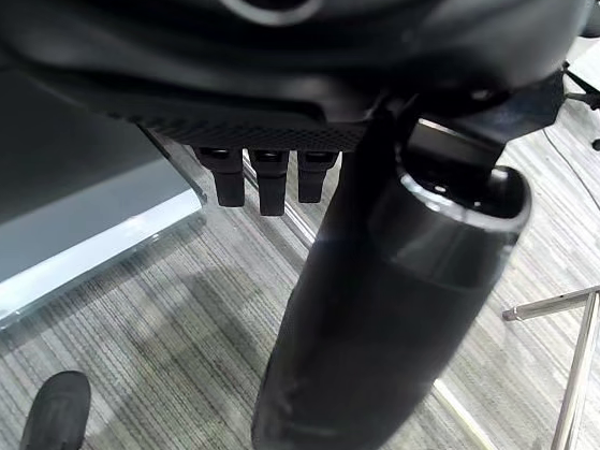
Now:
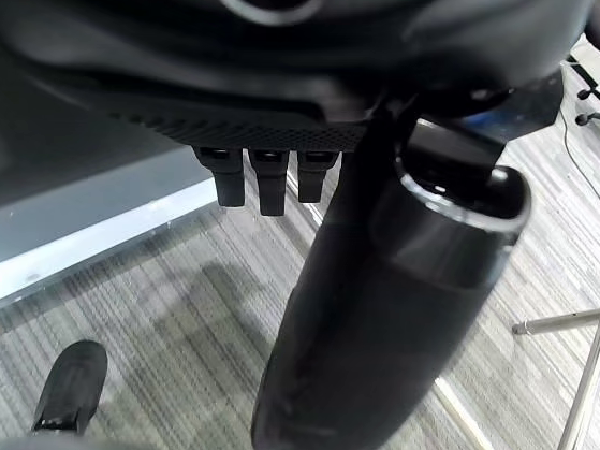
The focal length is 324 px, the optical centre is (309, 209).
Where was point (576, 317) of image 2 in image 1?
[564, 299]
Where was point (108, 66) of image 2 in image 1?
on the gripper
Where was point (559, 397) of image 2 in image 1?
[553, 380]
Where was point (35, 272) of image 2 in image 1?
[4, 306]
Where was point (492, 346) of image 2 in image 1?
[484, 335]
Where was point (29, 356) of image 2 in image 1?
[7, 393]
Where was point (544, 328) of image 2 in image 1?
[534, 312]
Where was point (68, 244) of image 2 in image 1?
[34, 275]
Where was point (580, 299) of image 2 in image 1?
[566, 279]
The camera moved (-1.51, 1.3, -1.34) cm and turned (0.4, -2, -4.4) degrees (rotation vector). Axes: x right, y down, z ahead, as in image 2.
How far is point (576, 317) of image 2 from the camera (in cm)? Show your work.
Same point in image 1: (564, 299)
Lens distortion: small
Without the rotation = (564, 299) rotated by (-0.4, 2, 4.4) degrees = (575, 324)
Parallax in y = 324 − 317 = 7 px, too small to triangulate
Depth by eye ≈ 69.8 cm
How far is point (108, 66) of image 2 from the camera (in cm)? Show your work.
Same point in image 1: it moves with the camera, so can't triangulate
Depth by eye ≈ 5.2 cm
